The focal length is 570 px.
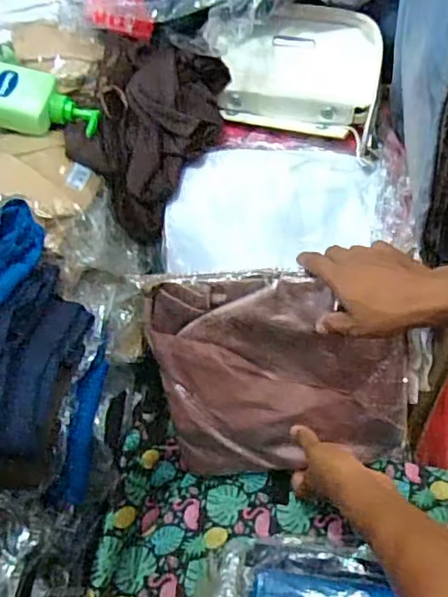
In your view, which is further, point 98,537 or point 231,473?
point 231,473

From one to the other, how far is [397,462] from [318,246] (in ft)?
0.936

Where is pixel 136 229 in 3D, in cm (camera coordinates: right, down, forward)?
(-9.9, -7.9, 66.7)

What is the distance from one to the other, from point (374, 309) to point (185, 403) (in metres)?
0.272

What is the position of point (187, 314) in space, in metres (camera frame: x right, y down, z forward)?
(-0.038, 0.018, 0.613)

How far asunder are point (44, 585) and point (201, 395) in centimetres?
24.1

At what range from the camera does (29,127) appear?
660 millimetres

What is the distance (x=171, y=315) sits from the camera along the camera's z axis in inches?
24.27

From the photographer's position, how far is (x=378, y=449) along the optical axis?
659mm

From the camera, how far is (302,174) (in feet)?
2.094

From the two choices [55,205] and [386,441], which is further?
[386,441]

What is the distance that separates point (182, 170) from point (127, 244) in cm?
10.5

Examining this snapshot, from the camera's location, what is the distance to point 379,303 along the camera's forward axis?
470mm

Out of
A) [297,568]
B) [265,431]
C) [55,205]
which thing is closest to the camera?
[297,568]

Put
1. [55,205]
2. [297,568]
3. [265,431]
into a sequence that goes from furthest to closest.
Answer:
1. [265,431]
2. [55,205]
3. [297,568]

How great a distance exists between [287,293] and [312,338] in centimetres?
5.5

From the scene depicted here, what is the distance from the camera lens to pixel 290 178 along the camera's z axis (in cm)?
64.0

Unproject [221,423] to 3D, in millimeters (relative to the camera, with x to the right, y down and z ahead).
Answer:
(-3, 144, 655)

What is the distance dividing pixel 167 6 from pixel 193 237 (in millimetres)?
243

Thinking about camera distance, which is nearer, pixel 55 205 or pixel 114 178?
pixel 55 205

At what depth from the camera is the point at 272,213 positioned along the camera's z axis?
64.3cm

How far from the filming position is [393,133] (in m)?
0.666

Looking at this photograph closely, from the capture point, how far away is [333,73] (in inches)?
24.87
